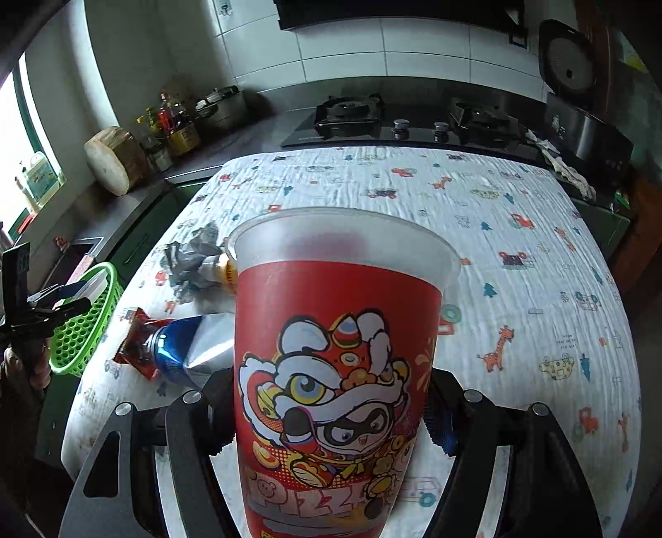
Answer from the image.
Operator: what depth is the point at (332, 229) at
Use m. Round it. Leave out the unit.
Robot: 0.06
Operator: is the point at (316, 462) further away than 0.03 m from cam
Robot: Yes
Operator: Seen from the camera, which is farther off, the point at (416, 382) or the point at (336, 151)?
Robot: point at (336, 151)
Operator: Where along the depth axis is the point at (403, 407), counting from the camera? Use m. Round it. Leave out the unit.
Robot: 0.06
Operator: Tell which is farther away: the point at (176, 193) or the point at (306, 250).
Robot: point at (176, 193)
